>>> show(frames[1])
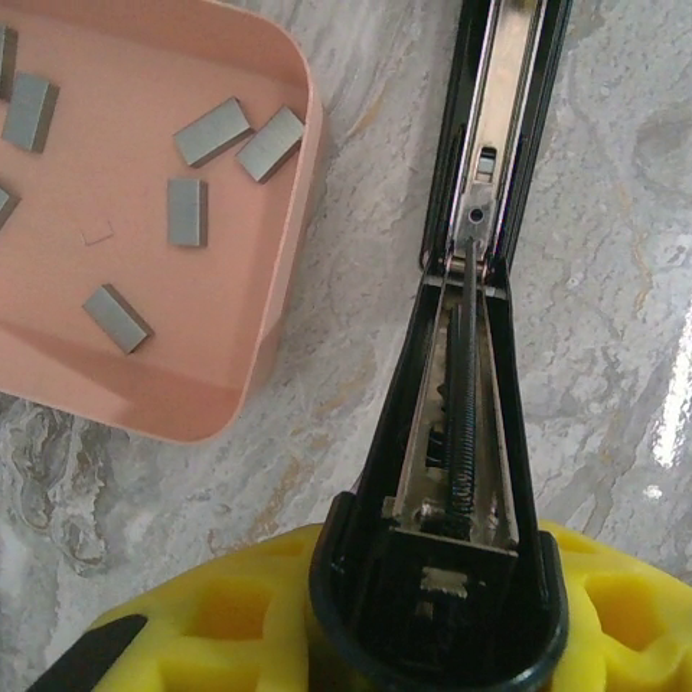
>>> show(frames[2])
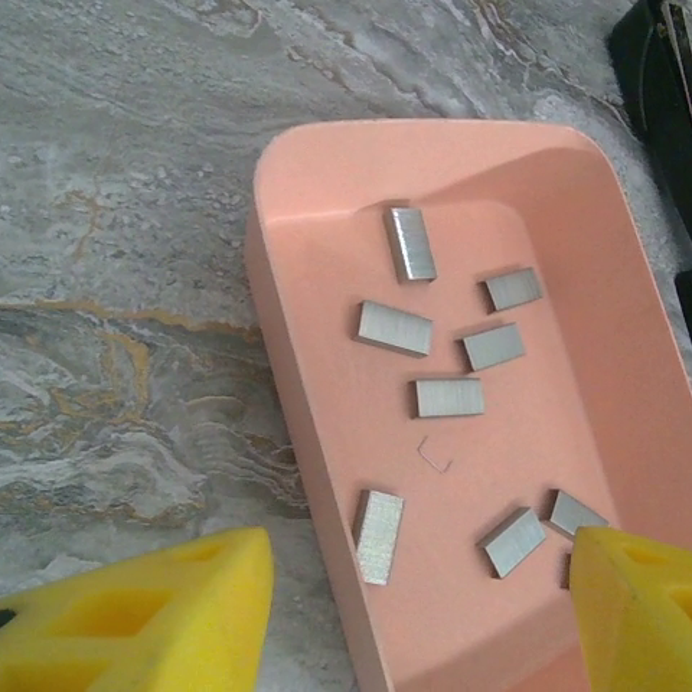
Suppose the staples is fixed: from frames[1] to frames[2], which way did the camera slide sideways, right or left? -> left
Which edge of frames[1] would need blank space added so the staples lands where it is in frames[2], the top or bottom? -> top
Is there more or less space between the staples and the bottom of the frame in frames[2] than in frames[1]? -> less
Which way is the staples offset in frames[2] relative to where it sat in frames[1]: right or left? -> right
